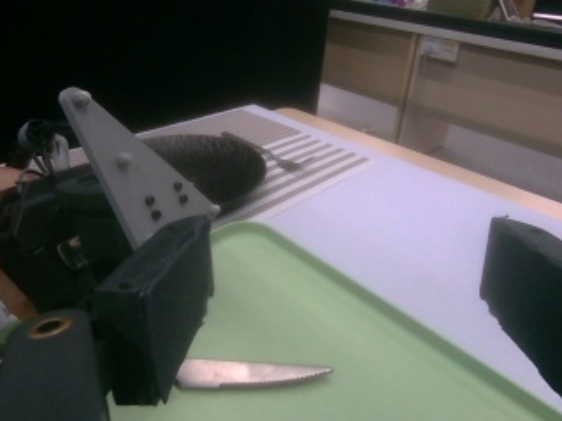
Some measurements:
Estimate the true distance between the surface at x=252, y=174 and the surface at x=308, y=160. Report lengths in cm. I get 12.4cm.
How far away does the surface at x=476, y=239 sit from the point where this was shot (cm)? Close to 39.9cm.
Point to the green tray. x=353, y=307
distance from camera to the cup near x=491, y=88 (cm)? I don't see any cup in this image.
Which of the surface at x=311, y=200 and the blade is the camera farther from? The surface at x=311, y=200, by depth.
